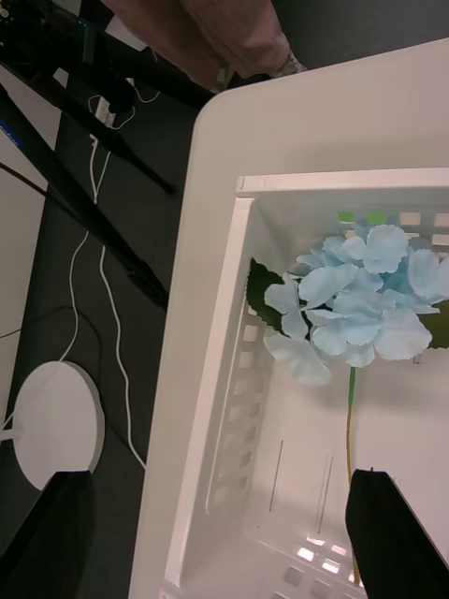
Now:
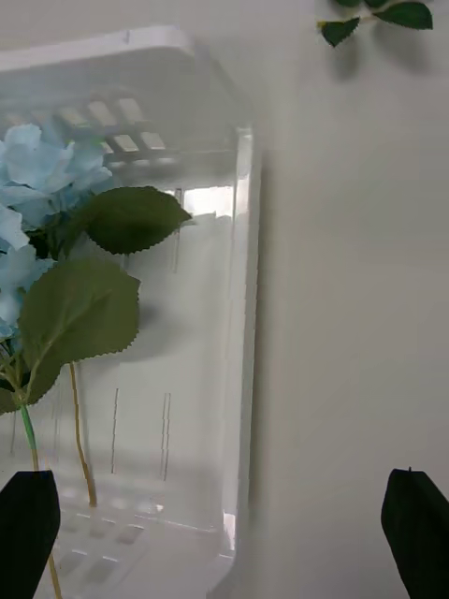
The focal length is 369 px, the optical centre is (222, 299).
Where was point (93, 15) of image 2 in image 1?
[383, 95]
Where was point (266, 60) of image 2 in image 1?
out of view
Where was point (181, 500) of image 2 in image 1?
out of view
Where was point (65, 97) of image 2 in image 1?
[421, 207]
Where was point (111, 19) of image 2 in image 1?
[405, 100]
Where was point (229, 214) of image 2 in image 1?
out of view
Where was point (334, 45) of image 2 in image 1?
out of view
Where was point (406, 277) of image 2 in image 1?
out of view
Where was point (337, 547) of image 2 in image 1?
out of view
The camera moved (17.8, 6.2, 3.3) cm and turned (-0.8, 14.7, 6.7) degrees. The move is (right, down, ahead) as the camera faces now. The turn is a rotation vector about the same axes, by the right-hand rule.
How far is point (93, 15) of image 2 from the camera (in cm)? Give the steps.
Match in image 1: (383, 95)
Lens distortion: too large to triangulate
Depth by eye ≈ 38.1 cm
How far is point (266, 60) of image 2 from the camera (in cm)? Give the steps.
Match in image 1: out of view, so can't triangulate
Depth by eye ≈ 32.8 cm
